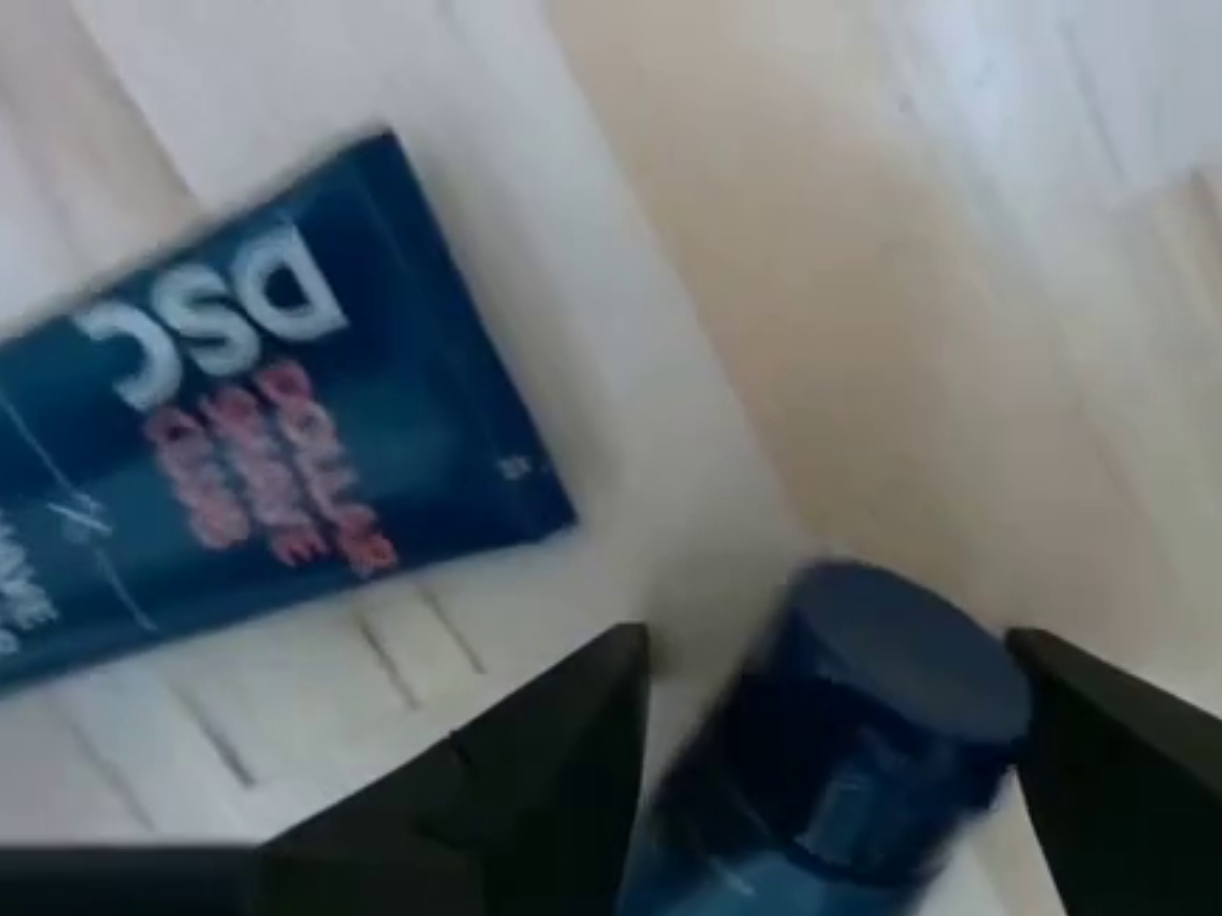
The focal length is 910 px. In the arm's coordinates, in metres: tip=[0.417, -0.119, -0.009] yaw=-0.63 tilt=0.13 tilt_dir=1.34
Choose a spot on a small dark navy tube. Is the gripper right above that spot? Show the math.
Small dark navy tube: pixel (245, 439)
Going straight down, the gripper lands at: (829, 663)
Offset right in the picture: about -0.061 m
Offset up in the picture: about 0.028 m
Picture right, in the arm's axes = (cos(yaw), sin(yaw)) = (cos(-0.63), sin(-0.63)) = (0.808, -0.589)
Picture up, in the arm's axes = (-sin(yaw), cos(yaw)) = (0.589, 0.808)
Move = offset right * picture right + offset up * picture up = -0.061 * (0.808, -0.589) + 0.028 * (0.589, 0.808) = (-0.033, 0.059) m
Goal = tip + move = (0.417, -0.119) + (-0.033, 0.059) = (0.384, -0.060) m
Length of the move = sqrt((-0.033)^2 + 0.059^2) = 0.068 m
Lined up (within 0.02 m)? 0.068 >= 0.02, so no
